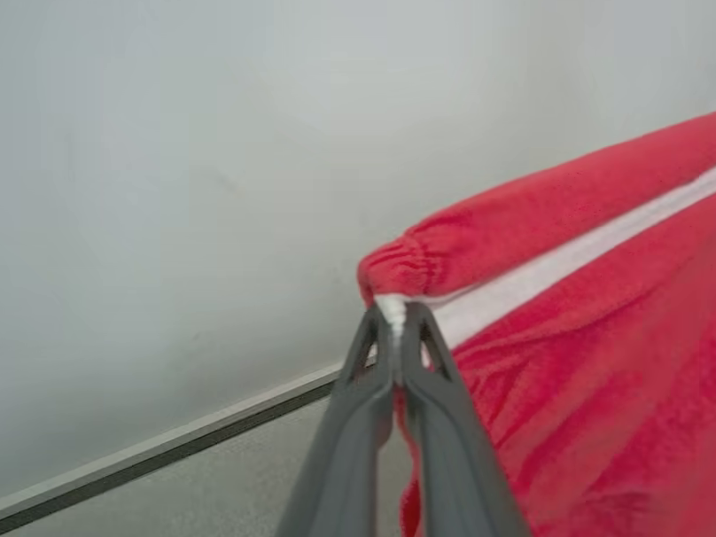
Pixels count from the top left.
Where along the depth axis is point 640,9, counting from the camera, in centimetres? Depth: 37.7 cm.
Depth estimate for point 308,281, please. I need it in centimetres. Point 308,281 sits about 46.9 cm away.
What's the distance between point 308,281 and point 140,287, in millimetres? Close to 158 mm.
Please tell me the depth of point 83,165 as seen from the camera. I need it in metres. Estimated at 0.323 m.
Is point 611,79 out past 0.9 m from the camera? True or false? False
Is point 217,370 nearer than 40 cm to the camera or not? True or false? False
